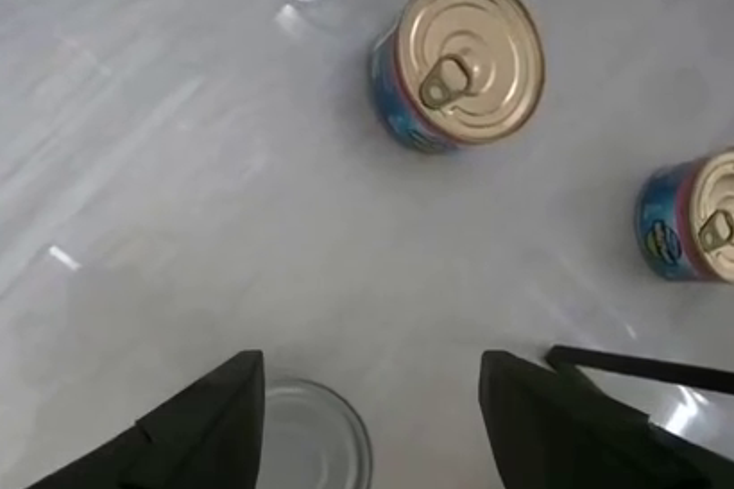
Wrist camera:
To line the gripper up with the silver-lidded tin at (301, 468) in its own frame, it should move 0.02 m left and 0.12 m down.
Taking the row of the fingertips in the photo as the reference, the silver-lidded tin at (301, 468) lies below it.
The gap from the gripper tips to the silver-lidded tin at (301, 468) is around 0.17 m.
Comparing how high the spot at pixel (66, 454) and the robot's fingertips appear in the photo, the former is lower.
